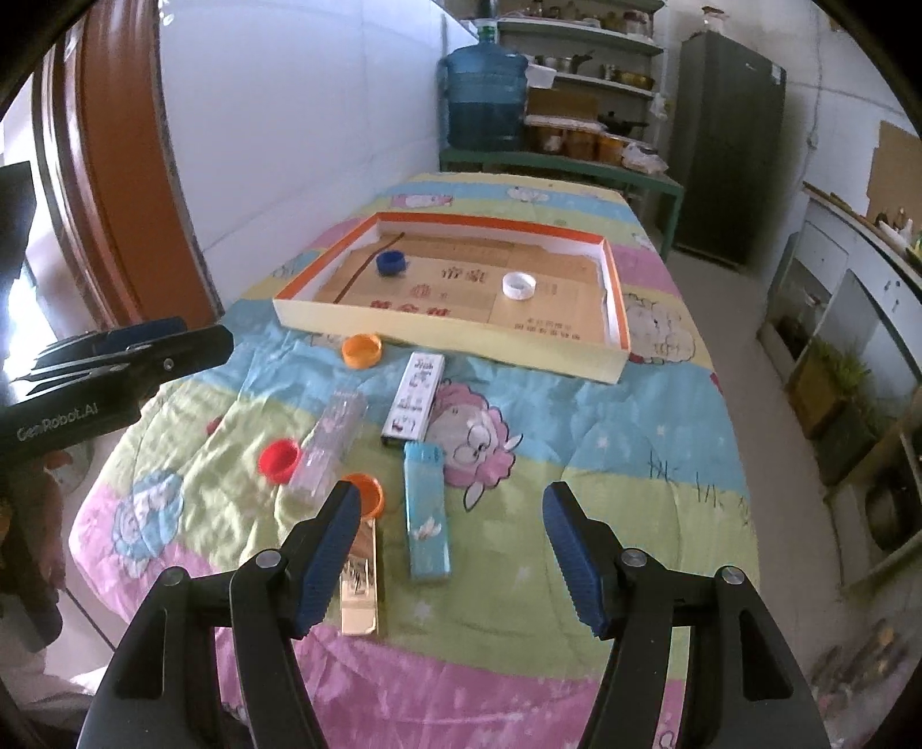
Laying a cloth over one half of the frame, right or left, which half leaves the part of the shallow box at (613, 363) uncovered? -> left
Suppose both were swapped for identical balls at the same spots. Which ball would appear tinier, the blue packet at (427, 513) or the blue cap at (391, 263)? -> the blue cap
